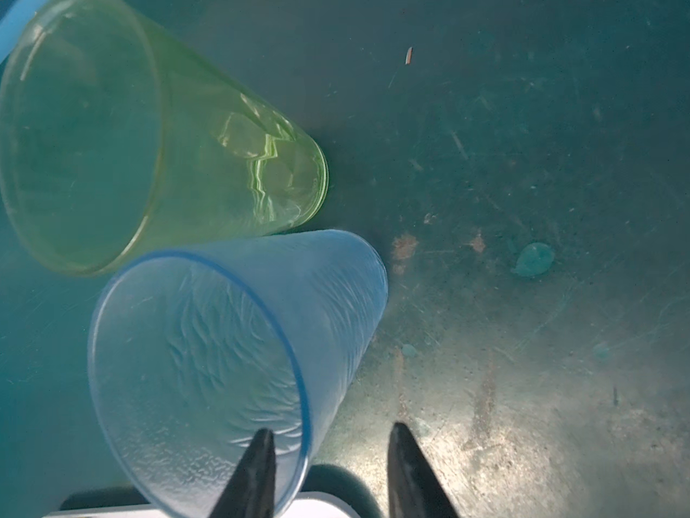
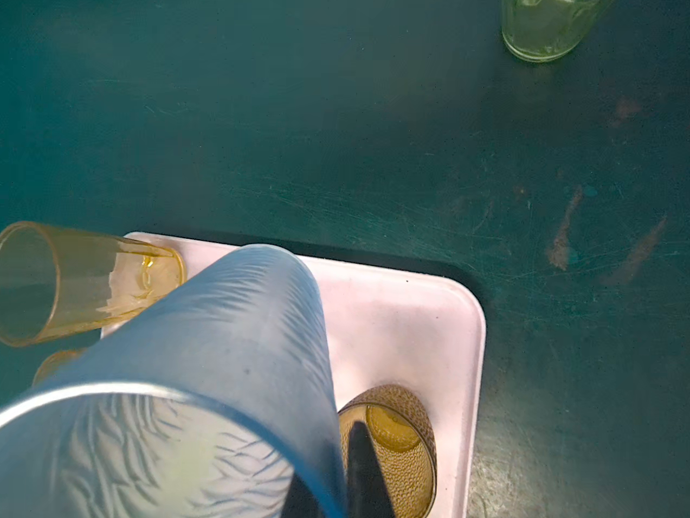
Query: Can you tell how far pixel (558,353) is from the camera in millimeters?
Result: 280 millimeters
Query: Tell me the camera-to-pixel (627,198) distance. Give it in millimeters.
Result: 268 millimeters
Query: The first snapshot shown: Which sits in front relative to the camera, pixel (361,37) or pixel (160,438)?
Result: pixel (160,438)
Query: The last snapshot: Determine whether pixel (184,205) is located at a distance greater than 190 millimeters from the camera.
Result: yes
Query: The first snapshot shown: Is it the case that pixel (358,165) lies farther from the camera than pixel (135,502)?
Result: no
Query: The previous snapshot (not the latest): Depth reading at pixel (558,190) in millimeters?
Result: 193 millimeters
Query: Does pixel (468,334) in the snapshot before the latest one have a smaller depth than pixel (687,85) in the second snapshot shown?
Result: yes
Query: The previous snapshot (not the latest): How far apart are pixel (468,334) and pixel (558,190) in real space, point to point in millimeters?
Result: 87 millimeters
